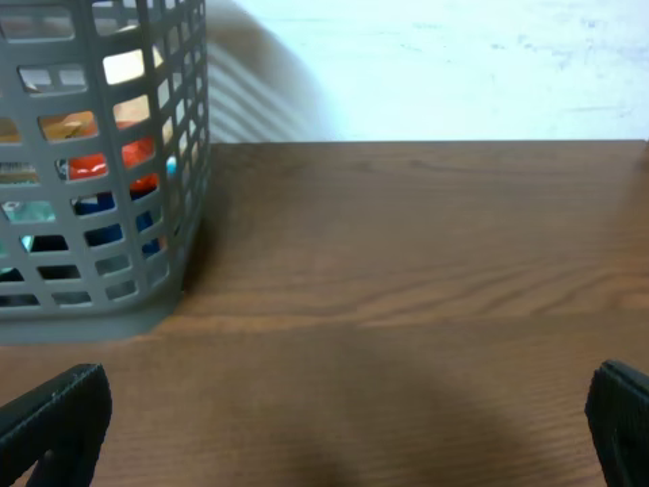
* **point (15, 359) / point (148, 149) distance (cm):** 17.9
* **depth to point (530, 279) (cm):** 37.9
* **estimated depth of point (218, 39) (cm):** 53.9
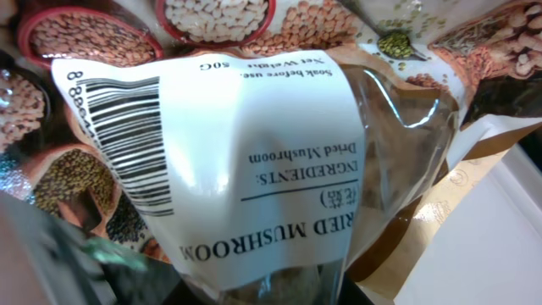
* **point (503, 206) / point (463, 232) distance (cm):** 6.0
* **depth to point (472, 265) (cm):** 34.1
* **estimated depth of point (447, 241) (cm):** 36.0
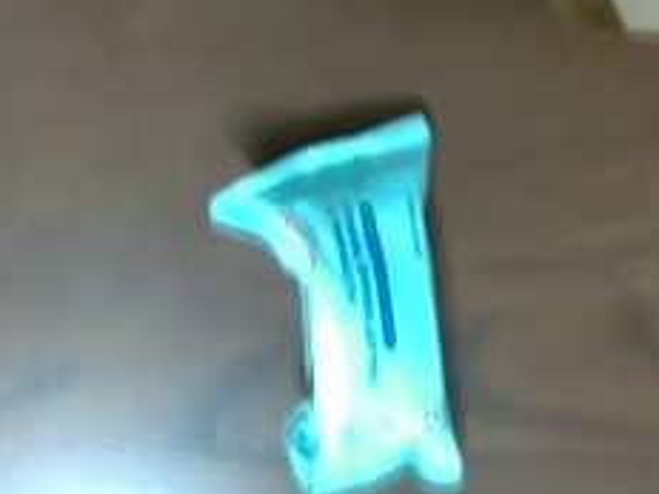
* **point (600, 192) / point (640, 452) distance (cm):** 10.1
* **depth to point (366, 364) (cm):** 31.2
* **estimated depth of point (372, 118) (cm):** 35.0
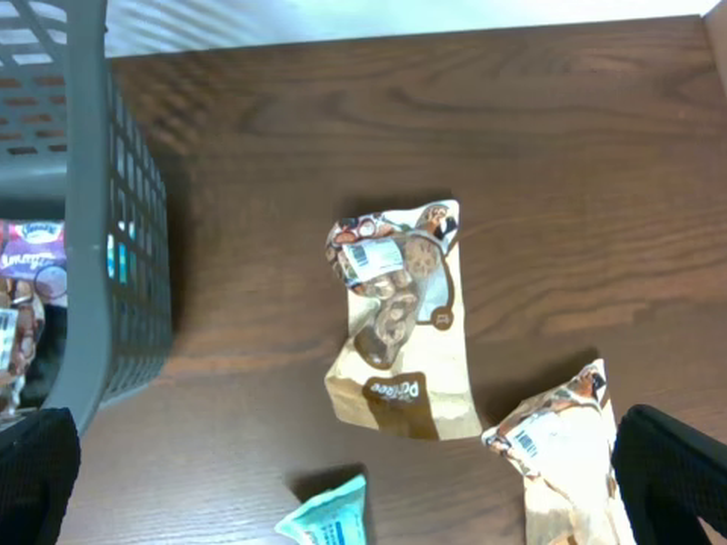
* **point (652, 255) / point (15, 521) distance (cm):** 57.9
* **depth to point (15, 521) (cm):** 8.3
* **estimated depth of point (174, 265) (cm):** 48.5
